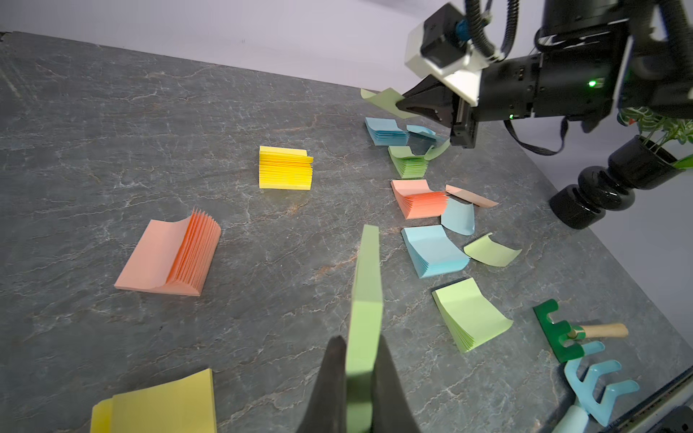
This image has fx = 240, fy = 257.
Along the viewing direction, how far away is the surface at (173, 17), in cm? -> 46.8 centimeters
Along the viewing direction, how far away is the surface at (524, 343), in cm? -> 34.1 centimeters
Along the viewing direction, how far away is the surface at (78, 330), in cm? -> 21.9 centimeters
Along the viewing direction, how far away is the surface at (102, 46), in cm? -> 43.2 centimeters
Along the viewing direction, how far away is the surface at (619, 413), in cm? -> 32.4 centimeters
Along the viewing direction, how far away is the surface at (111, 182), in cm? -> 30.2 centimeters
